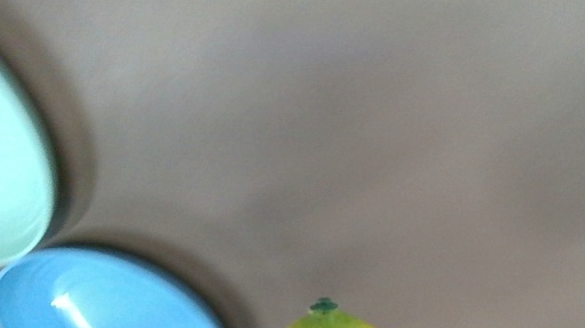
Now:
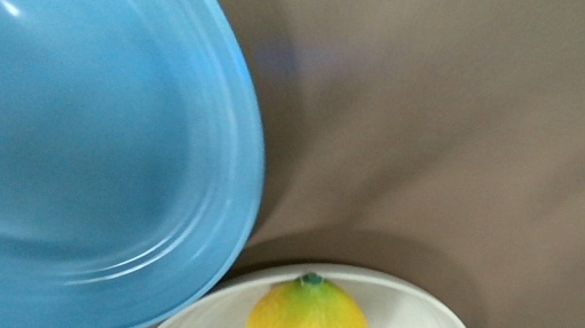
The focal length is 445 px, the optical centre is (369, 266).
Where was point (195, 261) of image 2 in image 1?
out of view
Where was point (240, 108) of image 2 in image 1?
out of view
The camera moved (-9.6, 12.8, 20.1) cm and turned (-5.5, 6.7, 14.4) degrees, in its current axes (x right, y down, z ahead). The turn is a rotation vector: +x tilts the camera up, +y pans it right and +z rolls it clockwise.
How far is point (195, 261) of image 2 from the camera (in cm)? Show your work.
In image 1: out of view, so can't triangulate
Estimated depth ~ 20.1 cm
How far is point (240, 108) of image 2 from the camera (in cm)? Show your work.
In image 1: out of view, so can't triangulate
Estimated depth ~ 15.8 cm
